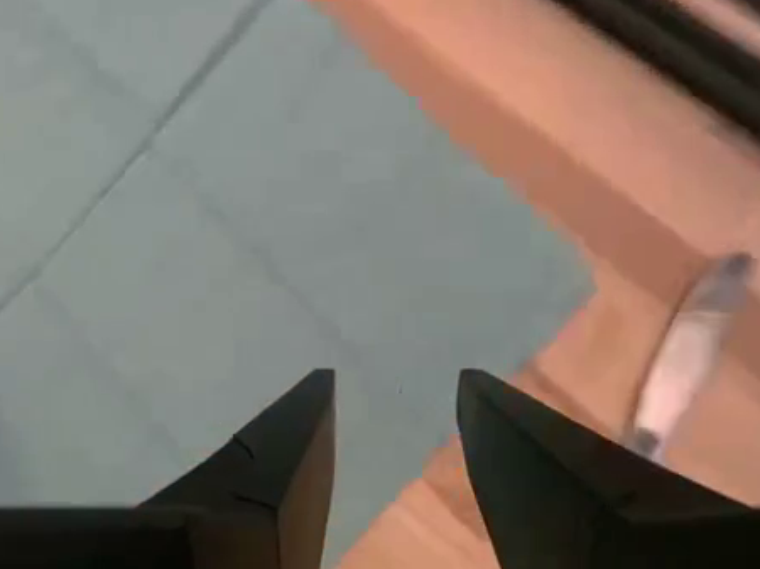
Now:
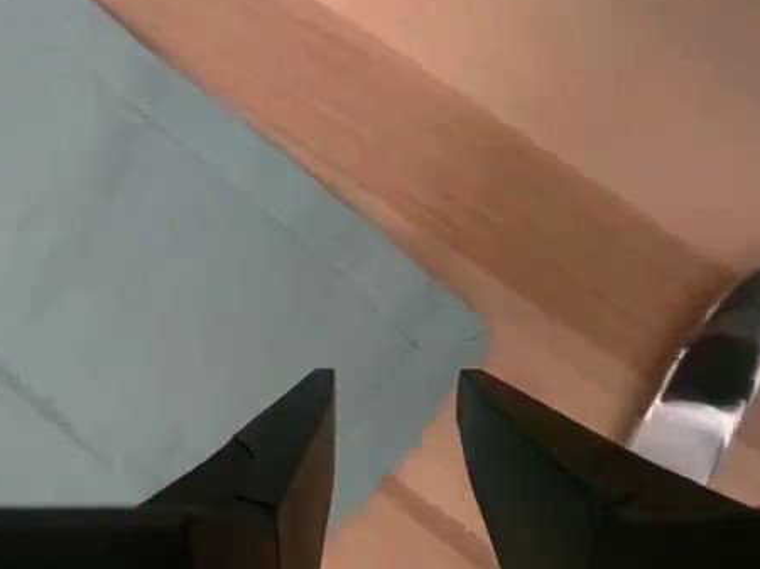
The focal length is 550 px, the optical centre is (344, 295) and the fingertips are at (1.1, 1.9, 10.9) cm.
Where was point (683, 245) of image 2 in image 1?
[681, 240]
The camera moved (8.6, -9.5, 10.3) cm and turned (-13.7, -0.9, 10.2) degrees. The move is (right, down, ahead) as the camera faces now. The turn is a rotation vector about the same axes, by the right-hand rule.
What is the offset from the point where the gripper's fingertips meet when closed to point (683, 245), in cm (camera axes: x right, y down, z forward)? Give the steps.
Same point in image 1: (681, 240)
Lens distortion: small
Corrected for the turn = (681, 240) rotated by (13.7, 0.9, -10.2) degrees = (688, 34)
Parallax in y = 34 - 245 = -211 px
Pixels from centre = 34 - 295 = -261 px
Depth = (focal length × move down - pixels from centre × move ahead) / parallax = (550 × (-9.5) - (-261) × 10.3) / (-211) = (-5225 - (-2688.3)) / (-211) = -2536.7 / (-211) = 12.0 cm
Right of the camera = (x - centre x) × depth / focal length = (683 - 344) × 12.0 / 550 = 7.4 cm
Down from the camera = (y - centre y) × depth / focal length = (245 - 295) × 12.0 / 550 = -1.1 cm
Offset = (right, down, depth) - fingertips = (7.4, -1.1, 12.0) - (1.1, 1.9, 10.9) = (6.3, -3.0, 1.1) cm
Is that point where the fingertips would close? no
